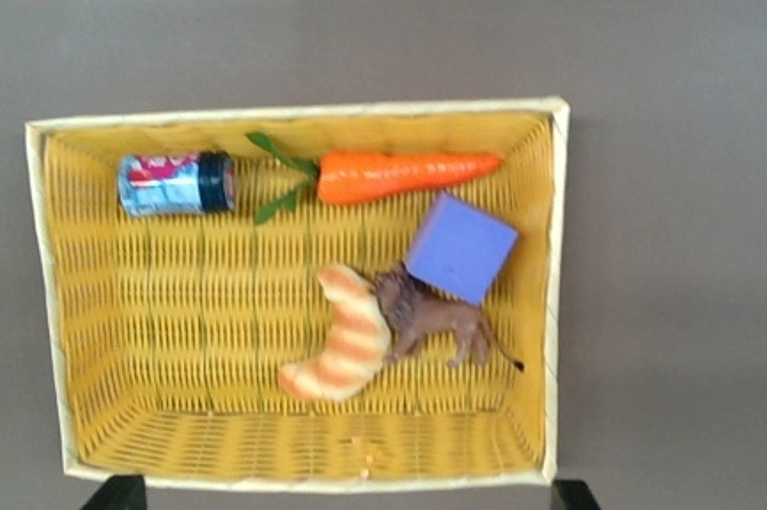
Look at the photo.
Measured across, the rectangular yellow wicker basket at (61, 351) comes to 0.379 metres.
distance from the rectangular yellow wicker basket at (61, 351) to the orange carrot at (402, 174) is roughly 0.292 metres
